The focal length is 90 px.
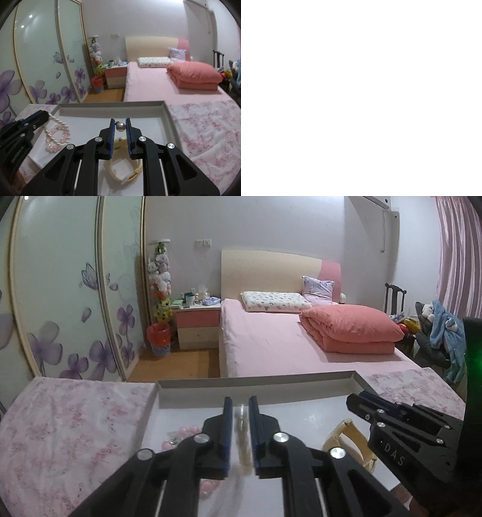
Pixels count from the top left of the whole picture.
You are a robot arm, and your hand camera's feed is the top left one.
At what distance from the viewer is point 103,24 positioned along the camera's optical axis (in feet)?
5.048

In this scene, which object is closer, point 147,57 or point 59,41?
point 59,41

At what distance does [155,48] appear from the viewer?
1654mm

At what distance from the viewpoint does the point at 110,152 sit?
66mm

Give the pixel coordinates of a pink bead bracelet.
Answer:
(52, 147)

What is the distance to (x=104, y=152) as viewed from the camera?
64 mm

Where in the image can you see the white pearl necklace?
(60,122)

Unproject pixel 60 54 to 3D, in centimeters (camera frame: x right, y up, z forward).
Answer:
(-92.6, 66.3, 109.0)

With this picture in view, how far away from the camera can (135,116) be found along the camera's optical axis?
8.96 inches

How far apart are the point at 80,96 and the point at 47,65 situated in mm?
893

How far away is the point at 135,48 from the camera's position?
172.0 cm

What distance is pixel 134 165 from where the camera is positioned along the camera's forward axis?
4.99 inches

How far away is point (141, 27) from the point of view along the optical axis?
58.95 inches

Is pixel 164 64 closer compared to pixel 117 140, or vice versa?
pixel 117 140

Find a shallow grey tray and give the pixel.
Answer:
(111, 104)

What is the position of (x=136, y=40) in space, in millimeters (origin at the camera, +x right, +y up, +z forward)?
(337, 1177, 1633)

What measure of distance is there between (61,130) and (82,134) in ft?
0.233

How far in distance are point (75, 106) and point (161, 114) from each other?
0.795ft

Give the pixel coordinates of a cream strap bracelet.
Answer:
(137, 169)

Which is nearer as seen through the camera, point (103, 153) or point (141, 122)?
point (103, 153)

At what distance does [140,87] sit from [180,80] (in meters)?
0.459

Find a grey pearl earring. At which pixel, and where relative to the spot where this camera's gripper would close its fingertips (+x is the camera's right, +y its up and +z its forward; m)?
(120, 127), offset (0.000, -0.003, -0.005)
